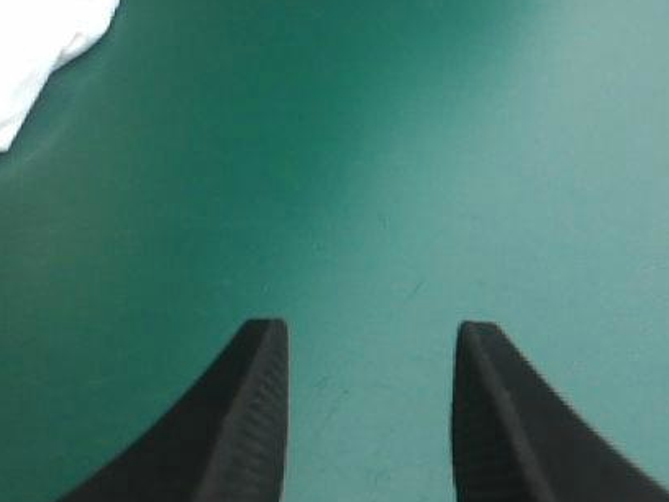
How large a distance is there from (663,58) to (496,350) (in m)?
0.58

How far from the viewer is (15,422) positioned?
0.42 metres

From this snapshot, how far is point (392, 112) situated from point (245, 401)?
48.7 cm

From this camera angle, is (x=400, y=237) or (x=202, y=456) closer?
(x=202, y=456)

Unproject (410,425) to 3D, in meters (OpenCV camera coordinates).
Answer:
(0.039, 0.088, 0.425)

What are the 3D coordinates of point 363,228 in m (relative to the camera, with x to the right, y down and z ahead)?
(0.018, -0.014, 0.500)

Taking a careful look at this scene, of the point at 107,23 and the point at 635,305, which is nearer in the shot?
the point at 635,305

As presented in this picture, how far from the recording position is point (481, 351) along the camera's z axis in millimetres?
108

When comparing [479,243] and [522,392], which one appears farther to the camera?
[479,243]

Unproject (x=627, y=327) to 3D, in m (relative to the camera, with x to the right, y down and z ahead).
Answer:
(0.167, 0.043, 0.466)

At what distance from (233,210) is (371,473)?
0.18 meters

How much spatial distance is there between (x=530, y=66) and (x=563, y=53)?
0.110 ft

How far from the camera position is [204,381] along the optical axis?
0.329 ft

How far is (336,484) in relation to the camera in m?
0.41

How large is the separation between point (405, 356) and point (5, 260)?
233mm

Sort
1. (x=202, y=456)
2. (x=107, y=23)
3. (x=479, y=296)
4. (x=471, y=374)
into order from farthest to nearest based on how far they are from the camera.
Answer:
1. (x=107, y=23)
2. (x=479, y=296)
3. (x=471, y=374)
4. (x=202, y=456)

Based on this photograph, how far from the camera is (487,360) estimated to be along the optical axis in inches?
4.15

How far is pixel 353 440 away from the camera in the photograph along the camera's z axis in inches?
16.48

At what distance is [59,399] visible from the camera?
0.42 metres

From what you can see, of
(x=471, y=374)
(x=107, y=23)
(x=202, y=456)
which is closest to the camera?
(x=202, y=456)

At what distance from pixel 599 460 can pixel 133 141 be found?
0.49 meters

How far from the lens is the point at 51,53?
0.55 m

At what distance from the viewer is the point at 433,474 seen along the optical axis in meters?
0.41
